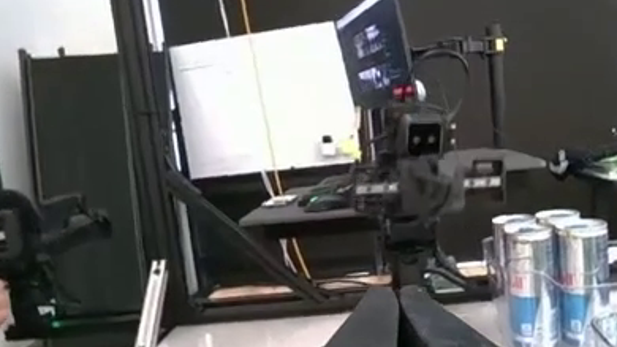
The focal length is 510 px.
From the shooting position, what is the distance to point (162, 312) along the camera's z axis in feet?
2.664

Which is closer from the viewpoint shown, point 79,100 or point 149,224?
point 149,224

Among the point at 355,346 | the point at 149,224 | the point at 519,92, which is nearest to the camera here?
the point at 355,346

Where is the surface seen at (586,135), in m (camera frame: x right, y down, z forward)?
(1.906, -0.263, 3.405)

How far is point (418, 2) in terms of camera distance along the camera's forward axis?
364.2 centimetres

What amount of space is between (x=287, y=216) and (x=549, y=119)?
2621 millimetres

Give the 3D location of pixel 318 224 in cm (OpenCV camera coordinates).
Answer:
(3.3, 14.9, 149.2)

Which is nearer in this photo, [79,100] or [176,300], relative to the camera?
[176,300]

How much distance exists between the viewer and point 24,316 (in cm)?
82.6

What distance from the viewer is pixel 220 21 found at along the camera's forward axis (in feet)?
12.983

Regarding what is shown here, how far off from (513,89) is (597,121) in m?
0.610

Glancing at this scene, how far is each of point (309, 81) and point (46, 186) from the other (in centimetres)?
174.2

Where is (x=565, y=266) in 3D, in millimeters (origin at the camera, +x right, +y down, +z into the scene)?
(290, 104, 549)

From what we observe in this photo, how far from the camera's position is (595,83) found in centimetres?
339.6

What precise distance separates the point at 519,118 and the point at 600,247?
10.451ft

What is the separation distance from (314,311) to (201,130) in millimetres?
3101

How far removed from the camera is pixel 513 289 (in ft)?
1.855

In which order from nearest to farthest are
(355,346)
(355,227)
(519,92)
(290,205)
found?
1. (355,346)
2. (355,227)
3. (290,205)
4. (519,92)

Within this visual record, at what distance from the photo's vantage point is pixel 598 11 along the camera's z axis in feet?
11.177

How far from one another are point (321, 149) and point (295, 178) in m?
0.273

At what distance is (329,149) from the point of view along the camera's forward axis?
141.30 inches

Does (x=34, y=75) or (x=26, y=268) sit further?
(x=34, y=75)

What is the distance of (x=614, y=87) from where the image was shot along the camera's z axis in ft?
11.078
